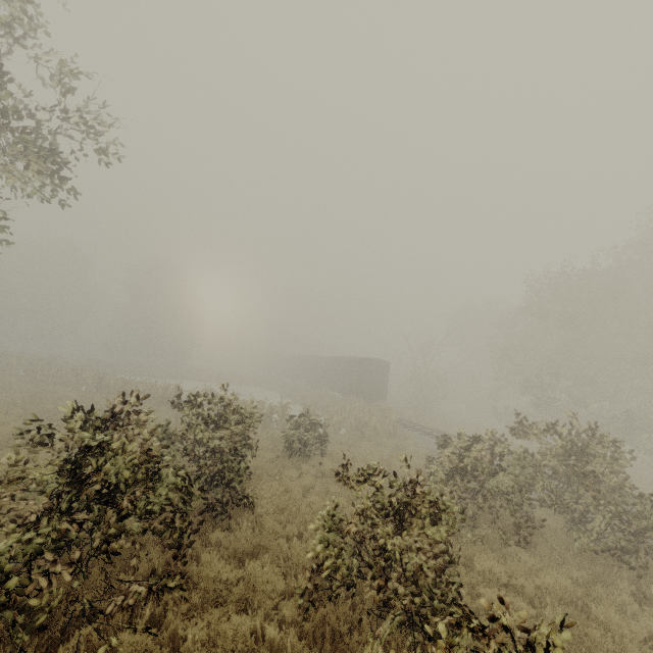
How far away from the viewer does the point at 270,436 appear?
16.0 metres

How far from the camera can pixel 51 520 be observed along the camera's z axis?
4.14 m

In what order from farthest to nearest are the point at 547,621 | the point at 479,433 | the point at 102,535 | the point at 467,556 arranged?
the point at 479,433 → the point at 467,556 → the point at 547,621 → the point at 102,535

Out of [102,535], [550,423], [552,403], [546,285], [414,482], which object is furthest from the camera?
[546,285]

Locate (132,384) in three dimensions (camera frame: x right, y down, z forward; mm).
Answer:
(-12743, 3780, 21406)

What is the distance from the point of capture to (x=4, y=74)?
6.25 metres

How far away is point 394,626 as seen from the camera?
12.7 ft

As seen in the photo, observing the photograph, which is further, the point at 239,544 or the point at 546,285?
the point at 546,285

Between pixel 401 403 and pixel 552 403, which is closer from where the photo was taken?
pixel 552 403

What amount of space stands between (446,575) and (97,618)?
4.94m

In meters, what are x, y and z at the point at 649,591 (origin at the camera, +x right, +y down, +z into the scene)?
(6.72, 5.51, 6.79)

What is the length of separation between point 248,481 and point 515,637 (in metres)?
8.66

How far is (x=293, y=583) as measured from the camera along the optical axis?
5730 millimetres

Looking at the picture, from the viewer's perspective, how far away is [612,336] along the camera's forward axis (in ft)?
71.6

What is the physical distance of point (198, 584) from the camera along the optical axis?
5586mm

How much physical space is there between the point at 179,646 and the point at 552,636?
461 centimetres

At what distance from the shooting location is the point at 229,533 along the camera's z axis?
723 centimetres

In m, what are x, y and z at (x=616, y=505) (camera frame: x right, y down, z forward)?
(6.96, 4.29, 7.83)

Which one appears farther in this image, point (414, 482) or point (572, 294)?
point (572, 294)

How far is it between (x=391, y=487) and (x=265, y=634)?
2.72 metres

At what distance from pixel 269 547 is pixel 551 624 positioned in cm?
515
